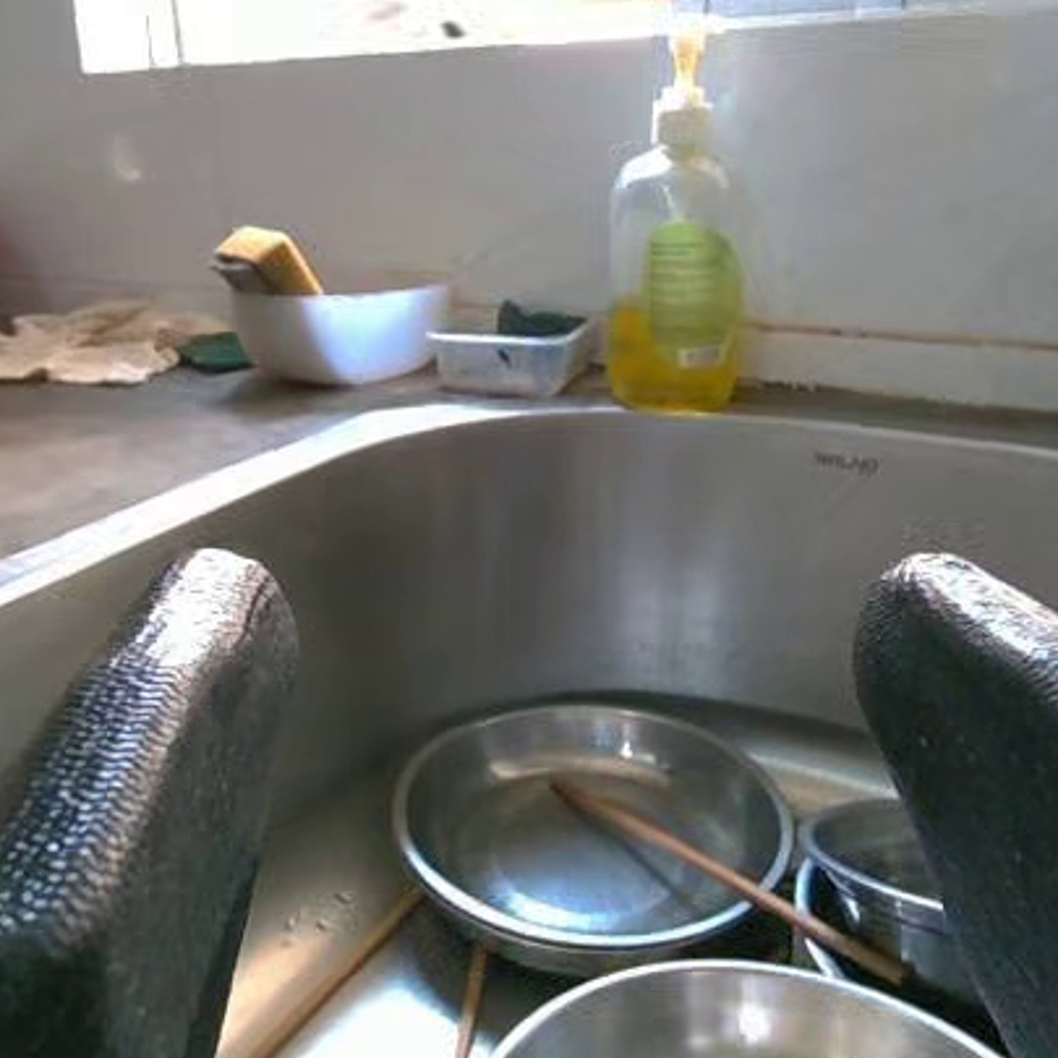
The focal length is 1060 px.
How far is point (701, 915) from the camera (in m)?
0.448
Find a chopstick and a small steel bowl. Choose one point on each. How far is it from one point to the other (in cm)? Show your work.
Chopstick: at (583, 803), depth ≈ 53.2 cm
Small steel bowl: at (544, 884), depth ≈ 48.6 cm
Difference in the image plane ≈ 3.3 cm
Depth difference = 53.2 - 48.6 = 4.6 cm
Total distance = √(difference in the image plane² + depth difference²) = √(3.3² + 4.6²) = 5.7 cm
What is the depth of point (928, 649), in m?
0.088
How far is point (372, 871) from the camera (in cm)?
49.4
